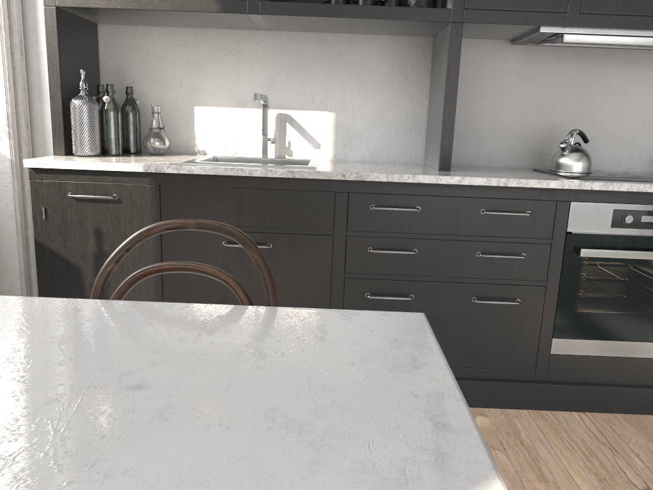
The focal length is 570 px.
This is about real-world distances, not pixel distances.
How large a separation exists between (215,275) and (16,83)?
210 cm

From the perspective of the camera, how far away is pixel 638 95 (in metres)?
2.66

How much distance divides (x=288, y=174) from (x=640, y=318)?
4.97ft

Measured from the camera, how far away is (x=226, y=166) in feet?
7.02

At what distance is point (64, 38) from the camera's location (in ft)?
7.55

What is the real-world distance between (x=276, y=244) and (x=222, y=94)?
2.97 feet

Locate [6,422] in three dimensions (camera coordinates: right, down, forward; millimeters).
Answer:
(-365, 197, 644)

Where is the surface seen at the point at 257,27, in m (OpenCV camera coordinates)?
(-0.31, -1.00, 2.54)

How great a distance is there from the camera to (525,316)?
227 centimetres

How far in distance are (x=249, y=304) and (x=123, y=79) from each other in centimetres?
199

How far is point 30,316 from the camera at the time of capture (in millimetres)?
977

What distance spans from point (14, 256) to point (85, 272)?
2.38 ft

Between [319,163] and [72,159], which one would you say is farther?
[319,163]

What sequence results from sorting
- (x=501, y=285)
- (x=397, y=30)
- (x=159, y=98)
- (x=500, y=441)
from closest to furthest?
(x=500, y=441)
(x=501, y=285)
(x=397, y=30)
(x=159, y=98)

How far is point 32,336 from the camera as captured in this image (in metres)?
0.89

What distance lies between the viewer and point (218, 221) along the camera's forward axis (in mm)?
2195

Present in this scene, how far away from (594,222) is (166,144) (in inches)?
72.7

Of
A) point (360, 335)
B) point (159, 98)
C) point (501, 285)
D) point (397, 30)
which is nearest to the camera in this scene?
point (360, 335)

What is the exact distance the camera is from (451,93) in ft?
7.46

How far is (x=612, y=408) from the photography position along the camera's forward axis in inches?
91.8

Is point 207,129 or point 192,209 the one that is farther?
point 207,129

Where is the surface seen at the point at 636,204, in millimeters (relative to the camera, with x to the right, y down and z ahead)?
(1187, -174, 2163)

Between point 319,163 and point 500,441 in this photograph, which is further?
point 319,163
